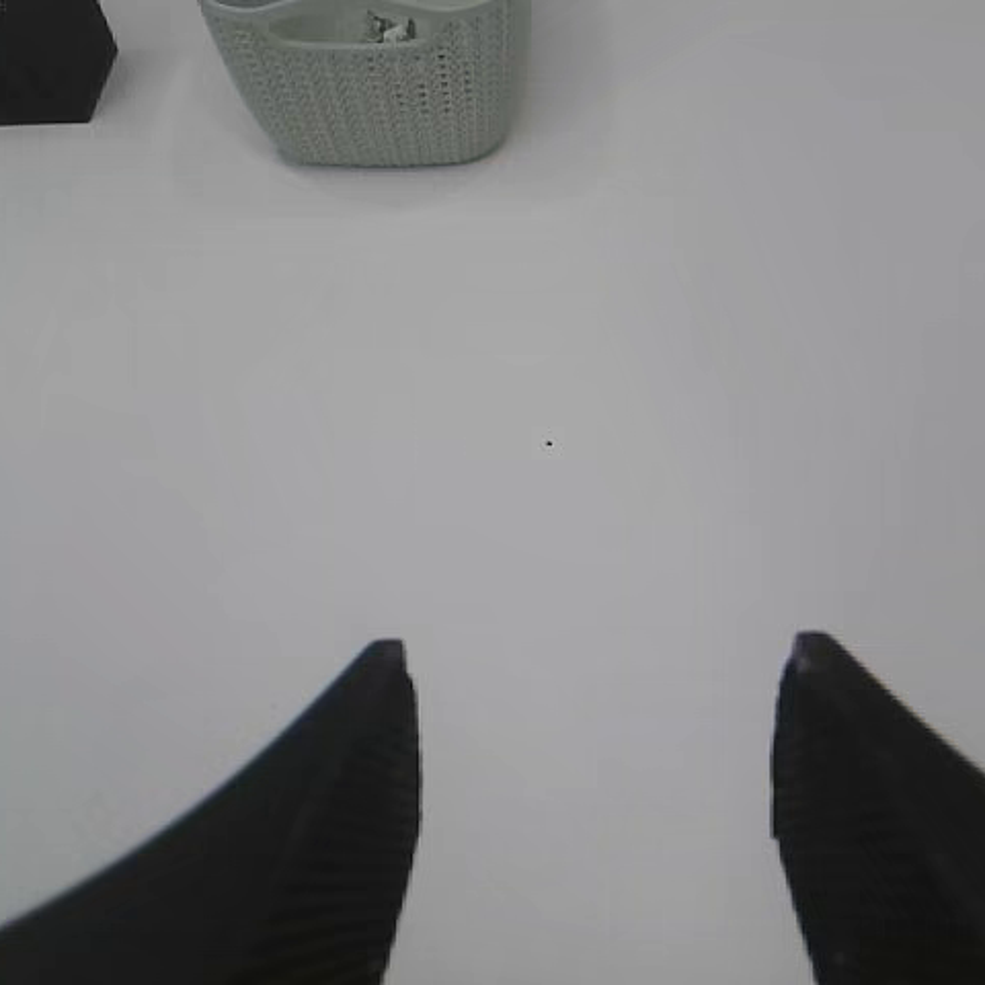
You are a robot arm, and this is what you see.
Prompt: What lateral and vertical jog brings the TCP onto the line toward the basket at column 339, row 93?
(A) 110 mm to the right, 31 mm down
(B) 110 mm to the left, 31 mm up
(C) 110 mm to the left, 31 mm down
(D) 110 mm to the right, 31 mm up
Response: (B)

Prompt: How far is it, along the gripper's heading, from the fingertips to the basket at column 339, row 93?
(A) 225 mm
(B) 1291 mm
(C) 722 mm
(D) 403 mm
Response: (D)

